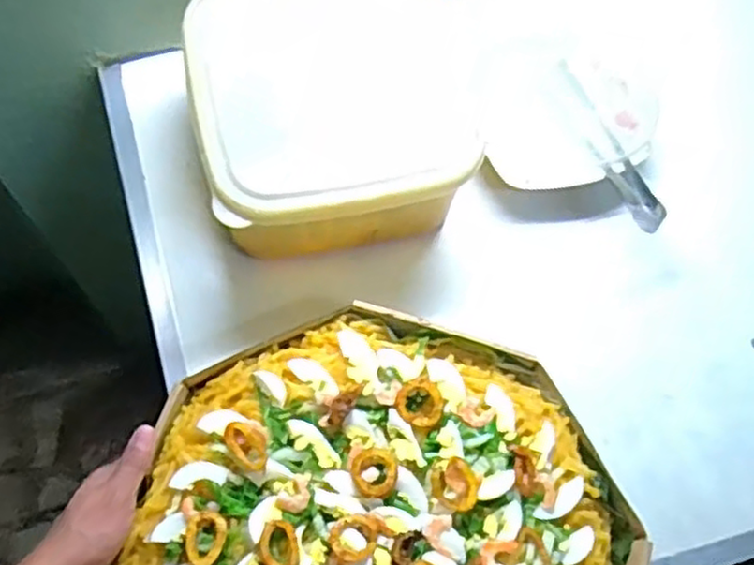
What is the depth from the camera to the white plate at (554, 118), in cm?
64.2
